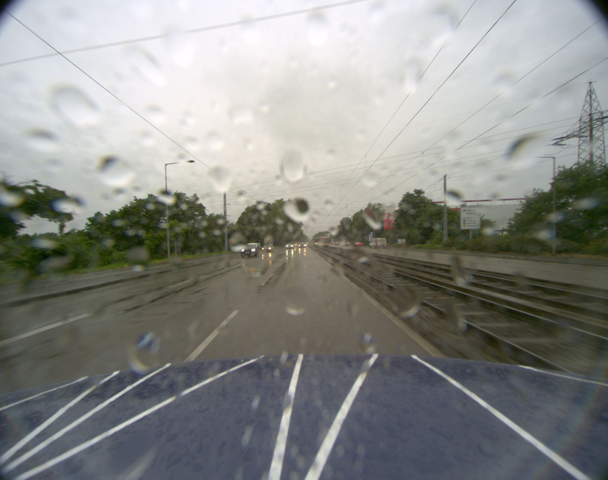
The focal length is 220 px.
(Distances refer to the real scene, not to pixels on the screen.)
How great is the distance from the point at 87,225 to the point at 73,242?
11.3 meters

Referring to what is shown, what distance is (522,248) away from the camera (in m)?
21.9

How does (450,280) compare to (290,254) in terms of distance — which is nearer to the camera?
(450,280)

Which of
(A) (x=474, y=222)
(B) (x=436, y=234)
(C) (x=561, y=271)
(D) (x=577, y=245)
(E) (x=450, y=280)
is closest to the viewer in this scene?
(E) (x=450, y=280)

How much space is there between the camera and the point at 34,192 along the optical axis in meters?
9.19

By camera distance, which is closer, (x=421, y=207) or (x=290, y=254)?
(x=290, y=254)

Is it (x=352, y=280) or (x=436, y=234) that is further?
(x=436, y=234)

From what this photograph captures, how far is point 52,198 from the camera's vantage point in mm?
9374

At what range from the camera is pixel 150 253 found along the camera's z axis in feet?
74.5

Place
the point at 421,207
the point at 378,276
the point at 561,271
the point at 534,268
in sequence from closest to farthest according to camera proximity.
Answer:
the point at 378,276 → the point at 561,271 → the point at 534,268 → the point at 421,207

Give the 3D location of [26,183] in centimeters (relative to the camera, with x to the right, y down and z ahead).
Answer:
(-1126, -228, 884)

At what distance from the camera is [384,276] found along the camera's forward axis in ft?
36.5

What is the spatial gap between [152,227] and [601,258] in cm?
3894

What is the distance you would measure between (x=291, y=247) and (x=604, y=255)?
142 feet

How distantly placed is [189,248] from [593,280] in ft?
112

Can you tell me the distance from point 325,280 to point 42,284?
458 inches

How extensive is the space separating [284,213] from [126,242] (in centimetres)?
5570

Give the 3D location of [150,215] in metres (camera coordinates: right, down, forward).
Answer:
(-17.96, -2.80, 25.65)

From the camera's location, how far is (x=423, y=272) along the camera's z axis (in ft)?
39.6

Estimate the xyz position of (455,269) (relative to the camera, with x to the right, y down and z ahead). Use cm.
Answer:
(821, 163, 1203)

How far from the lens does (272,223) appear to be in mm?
69840

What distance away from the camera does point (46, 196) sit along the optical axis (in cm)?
924

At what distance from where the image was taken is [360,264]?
1635cm
